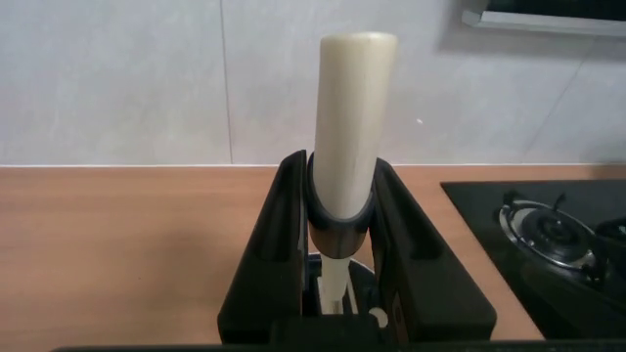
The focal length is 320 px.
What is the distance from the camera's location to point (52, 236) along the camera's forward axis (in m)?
0.448

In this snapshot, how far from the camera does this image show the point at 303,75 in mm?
502

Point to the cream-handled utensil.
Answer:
(356,108)

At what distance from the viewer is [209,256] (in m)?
0.445

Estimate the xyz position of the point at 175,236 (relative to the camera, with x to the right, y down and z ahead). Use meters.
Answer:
(-0.198, 0.085, 0.467)

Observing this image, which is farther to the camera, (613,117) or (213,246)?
(613,117)

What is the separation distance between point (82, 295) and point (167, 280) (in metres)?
0.099

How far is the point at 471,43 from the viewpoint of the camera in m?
0.501

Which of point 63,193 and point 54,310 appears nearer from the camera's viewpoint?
point 54,310

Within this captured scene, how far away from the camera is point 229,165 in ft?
2.011

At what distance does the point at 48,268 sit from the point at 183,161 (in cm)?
26.0

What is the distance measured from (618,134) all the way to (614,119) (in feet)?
0.174

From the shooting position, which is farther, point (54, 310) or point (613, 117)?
point (613, 117)

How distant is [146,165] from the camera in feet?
1.948

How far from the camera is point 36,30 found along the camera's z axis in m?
0.424

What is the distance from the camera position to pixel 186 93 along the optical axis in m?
0.508

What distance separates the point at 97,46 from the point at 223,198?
11.09 inches

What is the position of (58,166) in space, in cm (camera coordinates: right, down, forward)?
(-45.6, -2.1, 57.2)
